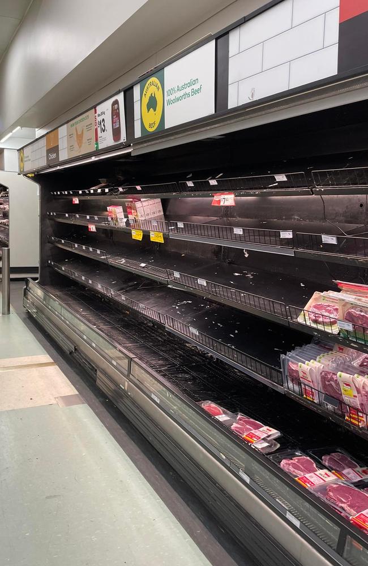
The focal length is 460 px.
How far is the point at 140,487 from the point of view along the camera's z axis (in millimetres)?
2568

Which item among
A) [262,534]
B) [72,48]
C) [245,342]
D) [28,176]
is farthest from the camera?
[28,176]

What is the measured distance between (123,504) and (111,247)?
336cm

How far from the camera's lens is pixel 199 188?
3385 millimetres

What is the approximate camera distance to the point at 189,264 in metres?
3.74

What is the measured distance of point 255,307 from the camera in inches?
97.5

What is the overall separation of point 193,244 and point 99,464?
1.99 meters

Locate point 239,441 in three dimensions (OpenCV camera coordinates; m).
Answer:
(0.26, 0.74, 2.17)

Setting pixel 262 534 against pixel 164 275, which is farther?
pixel 164 275

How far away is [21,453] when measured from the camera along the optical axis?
2900mm

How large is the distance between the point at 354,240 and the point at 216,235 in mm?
1032

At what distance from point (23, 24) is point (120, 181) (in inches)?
165

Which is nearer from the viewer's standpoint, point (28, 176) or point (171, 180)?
point (171, 180)

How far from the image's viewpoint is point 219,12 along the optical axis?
334 centimetres

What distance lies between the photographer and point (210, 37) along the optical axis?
2.28 m

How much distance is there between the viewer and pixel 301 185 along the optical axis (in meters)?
2.39

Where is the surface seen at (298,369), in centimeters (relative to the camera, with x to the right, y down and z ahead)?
(53, 40, 215)

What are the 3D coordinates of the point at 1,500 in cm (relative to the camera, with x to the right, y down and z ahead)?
(-96, 114, 242)

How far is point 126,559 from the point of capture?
6.66 ft

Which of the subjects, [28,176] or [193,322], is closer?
[193,322]

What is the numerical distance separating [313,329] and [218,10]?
257cm

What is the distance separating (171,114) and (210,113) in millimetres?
446

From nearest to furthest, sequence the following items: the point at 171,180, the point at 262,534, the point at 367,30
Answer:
the point at 367,30, the point at 262,534, the point at 171,180
